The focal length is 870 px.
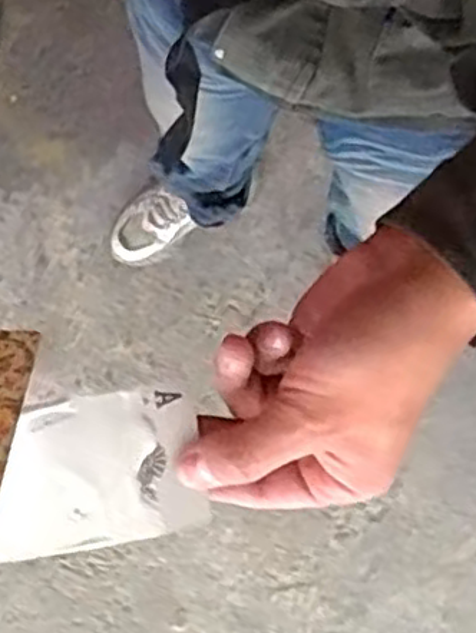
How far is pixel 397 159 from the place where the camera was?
715 millimetres

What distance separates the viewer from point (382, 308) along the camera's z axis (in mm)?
305

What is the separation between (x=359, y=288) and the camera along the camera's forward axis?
325 millimetres

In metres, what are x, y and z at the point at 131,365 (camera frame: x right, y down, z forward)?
(-0.173, 0.080, 1.399)

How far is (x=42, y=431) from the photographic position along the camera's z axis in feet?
1.094

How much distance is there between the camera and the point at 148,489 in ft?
1.081

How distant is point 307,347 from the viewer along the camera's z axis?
0.316 m

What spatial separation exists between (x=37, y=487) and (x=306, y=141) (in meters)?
1.181

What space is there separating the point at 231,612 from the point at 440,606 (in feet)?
1.046

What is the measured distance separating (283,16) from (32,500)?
0.289m

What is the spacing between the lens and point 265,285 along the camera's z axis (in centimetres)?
142.3

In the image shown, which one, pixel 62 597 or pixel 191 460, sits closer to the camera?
pixel 191 460

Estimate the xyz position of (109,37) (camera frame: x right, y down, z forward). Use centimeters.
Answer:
(-21.5, -46.8, 143.6)

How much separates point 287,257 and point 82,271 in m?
0.339

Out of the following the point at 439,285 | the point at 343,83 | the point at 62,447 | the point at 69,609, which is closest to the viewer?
the point at 439,285

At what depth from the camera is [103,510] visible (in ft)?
1.079

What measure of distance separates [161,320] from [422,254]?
1.119m

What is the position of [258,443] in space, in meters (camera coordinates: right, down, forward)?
(0.007, 0.045, 0.311)

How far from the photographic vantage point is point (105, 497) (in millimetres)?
329

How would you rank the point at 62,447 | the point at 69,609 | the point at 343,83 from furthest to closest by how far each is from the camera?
the point at 69,609 > the point at 343,83 > the point at 62,447

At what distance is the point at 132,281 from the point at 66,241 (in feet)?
0.425

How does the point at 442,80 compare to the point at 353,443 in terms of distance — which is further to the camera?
the point at 442,80

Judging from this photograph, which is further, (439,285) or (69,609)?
(69,609)
